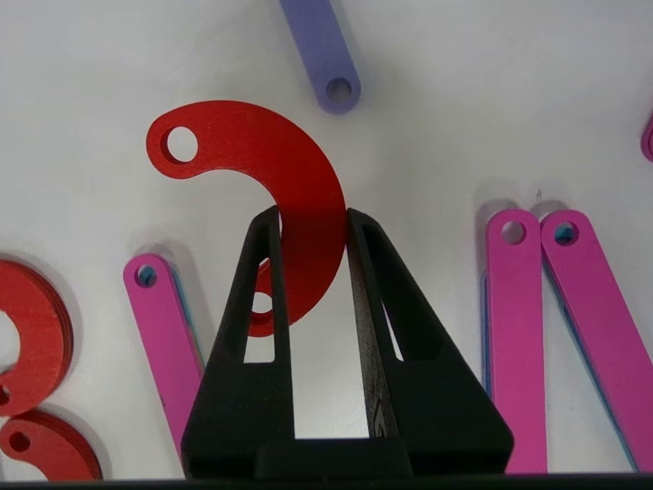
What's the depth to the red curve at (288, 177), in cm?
12.7 cm
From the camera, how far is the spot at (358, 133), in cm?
18.3 cm
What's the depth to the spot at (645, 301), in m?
0.193 m
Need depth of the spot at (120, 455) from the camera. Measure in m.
0.192 m
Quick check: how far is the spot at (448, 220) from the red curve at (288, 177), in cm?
8.6 cm
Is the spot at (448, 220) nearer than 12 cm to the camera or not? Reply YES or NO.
NO
